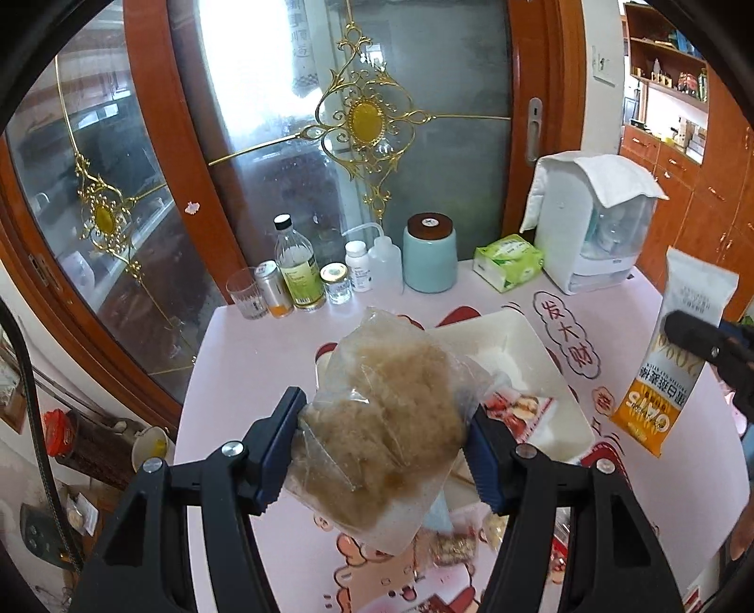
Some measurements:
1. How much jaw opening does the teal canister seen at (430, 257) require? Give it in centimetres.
10.4
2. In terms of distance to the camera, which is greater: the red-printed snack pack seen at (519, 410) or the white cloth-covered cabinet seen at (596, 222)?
white cloth-covered cabinet
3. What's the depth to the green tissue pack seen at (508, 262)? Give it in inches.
20.6
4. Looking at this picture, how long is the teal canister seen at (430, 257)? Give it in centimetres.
15.9
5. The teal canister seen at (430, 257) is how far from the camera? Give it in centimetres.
51.5
